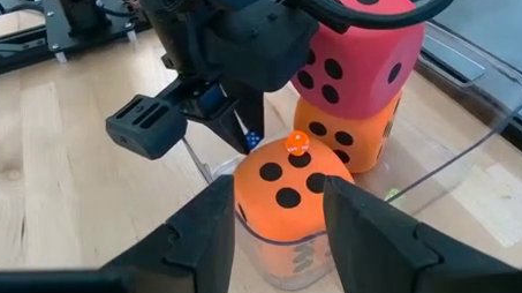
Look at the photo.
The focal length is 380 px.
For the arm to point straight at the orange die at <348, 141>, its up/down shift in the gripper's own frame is 6.8 cm down.
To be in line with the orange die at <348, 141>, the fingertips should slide 7.6 cm to the right.
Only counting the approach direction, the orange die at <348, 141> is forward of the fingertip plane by 20.5 cm.
